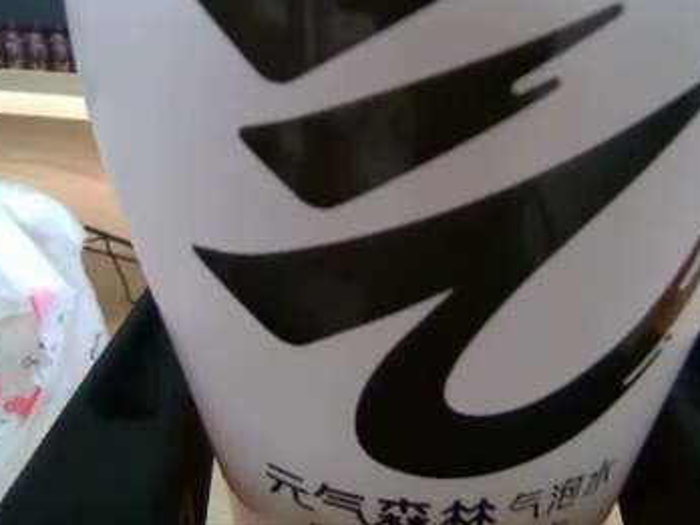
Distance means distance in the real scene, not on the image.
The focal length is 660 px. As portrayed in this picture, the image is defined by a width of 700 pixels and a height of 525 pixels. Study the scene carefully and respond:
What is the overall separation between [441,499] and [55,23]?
7.243 ft

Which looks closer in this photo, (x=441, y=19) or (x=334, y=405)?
(x=441, y=19)

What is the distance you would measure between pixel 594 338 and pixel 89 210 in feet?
2.121

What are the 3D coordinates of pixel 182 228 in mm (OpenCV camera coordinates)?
(-16, -3, 62)

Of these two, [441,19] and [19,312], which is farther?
[19,312]

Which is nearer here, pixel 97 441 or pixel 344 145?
pixel 344 145

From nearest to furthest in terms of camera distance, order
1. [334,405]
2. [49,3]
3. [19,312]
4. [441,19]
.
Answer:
[441,19] < [334,405] < [19,312] < [49,3]

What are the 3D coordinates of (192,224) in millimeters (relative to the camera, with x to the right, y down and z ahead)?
(-15, -4, 60)

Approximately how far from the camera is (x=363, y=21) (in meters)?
0.046

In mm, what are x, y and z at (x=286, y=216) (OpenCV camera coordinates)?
(-5, -4, 56)

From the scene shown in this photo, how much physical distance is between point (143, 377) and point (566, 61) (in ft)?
0.212

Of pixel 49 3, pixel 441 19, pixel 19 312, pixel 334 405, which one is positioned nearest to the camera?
pixel 441 19

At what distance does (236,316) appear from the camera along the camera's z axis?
6.5 cm

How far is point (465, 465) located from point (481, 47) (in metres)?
0.043

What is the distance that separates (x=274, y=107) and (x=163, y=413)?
45 millimetres

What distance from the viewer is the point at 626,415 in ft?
0.235

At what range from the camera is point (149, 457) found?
0.238ft

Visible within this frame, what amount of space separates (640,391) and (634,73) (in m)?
0.037

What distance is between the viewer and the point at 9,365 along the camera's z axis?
1.417ft

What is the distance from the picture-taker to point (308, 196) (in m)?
0.054

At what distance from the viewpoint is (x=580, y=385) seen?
0.066 m

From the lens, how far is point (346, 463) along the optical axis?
71mm

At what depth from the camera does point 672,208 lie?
5.7cm
